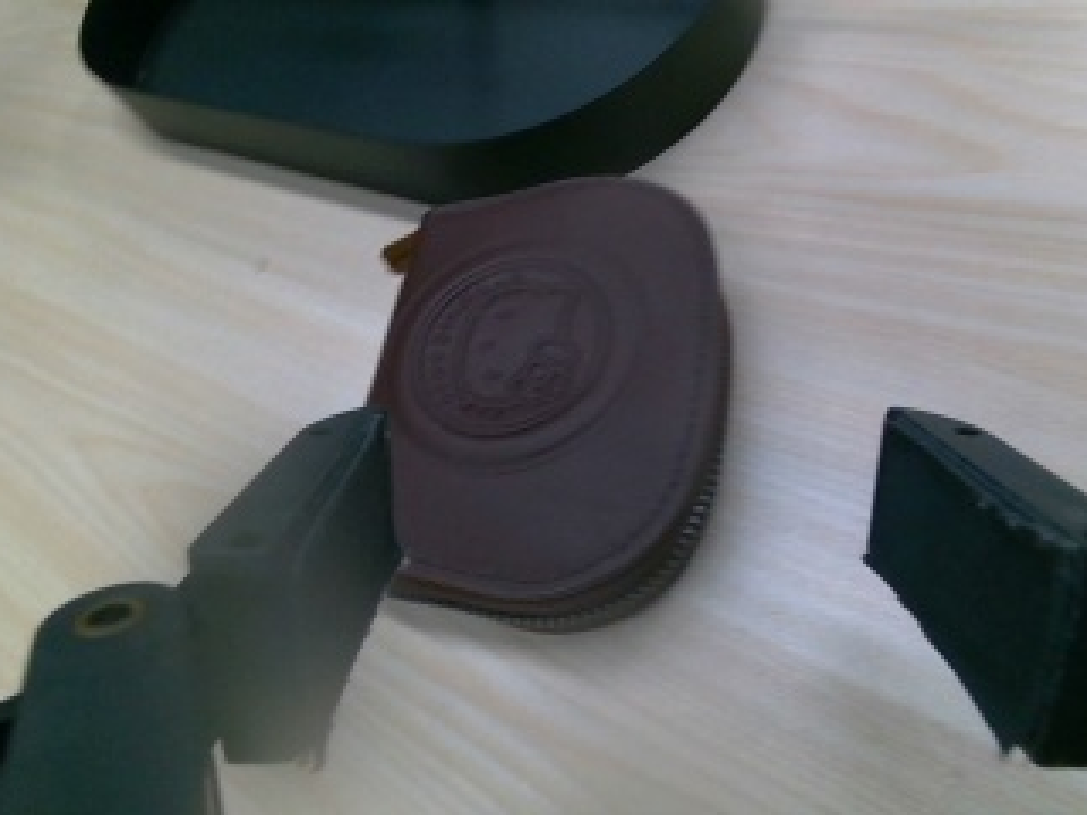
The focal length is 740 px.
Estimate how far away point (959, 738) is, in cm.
13.3
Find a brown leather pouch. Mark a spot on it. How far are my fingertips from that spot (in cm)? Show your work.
Where the fingertips would meet: at (624, 463), depth ≈ 11.2 cm
Brown leather pouch: at (548, 388), depth ≈ 16.1 cm
Ahead = object depth - fingertip depth = 16.1 - 11.2 = 4.9 cm
Right of the fingertips ≈ -1.2 cm
Down from the fingertips ≈ -1.3 cm
Straight-line distance = sqrt(ahead^2 + right^2 + down^2) = sqrt(4.9^2 + (-1.2)^2 + (-1.3)^2) = 5.2 cm
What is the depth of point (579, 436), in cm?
15.3
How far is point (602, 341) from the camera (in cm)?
16.2
